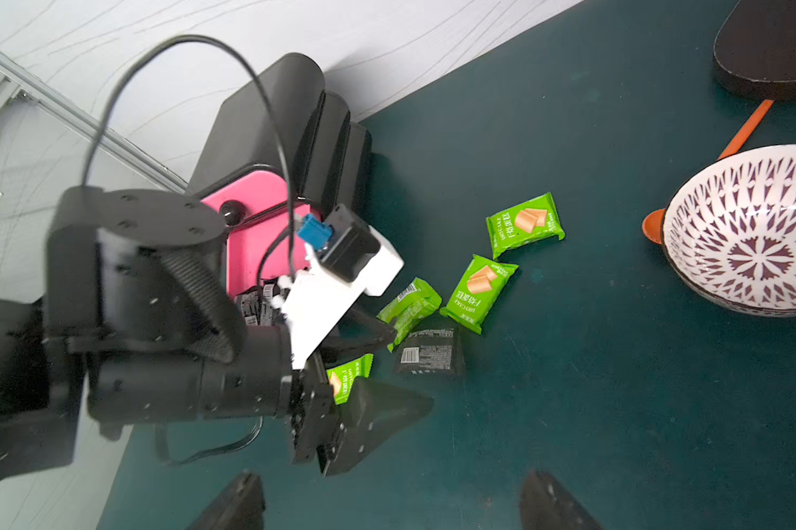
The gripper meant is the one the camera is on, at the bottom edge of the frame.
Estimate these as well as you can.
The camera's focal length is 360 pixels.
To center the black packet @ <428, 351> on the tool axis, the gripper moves 1.8 in right and 5.3 in down.
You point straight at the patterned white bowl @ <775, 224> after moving 11.2 in right and 0.5 in up.
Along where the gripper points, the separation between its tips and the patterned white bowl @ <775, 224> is 7.7 in.
